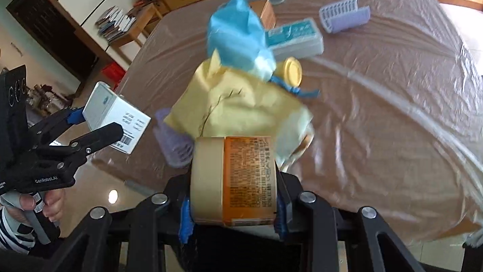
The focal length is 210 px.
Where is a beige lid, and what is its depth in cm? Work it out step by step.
Position in the image: (208, 181)
Edges: (190, 180), (223, 180)
Size in pixels = 223 - 190 = 33 px
Actual size ~ 1.4 cm
Depth = focal length * actual size / size in pixels = 210 * 1.4 / 33 = 8.9 cm
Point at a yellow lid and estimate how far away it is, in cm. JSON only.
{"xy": [293, 72], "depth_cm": 22.7}
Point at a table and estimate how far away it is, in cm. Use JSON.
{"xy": [396, 92], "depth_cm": 18.2}
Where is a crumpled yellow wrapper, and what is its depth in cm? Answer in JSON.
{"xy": [244, 109], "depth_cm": 18.5}
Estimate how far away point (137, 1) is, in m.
1.956
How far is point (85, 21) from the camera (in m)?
1.435
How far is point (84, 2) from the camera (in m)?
1.384
